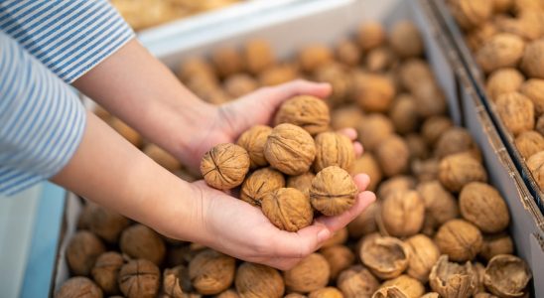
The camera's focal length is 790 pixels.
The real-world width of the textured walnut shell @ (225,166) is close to 3.7 cm.
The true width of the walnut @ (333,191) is 3.4 cm.
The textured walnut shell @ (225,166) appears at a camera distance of 56.6 cm.
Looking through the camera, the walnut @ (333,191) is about 54.7 cm away.
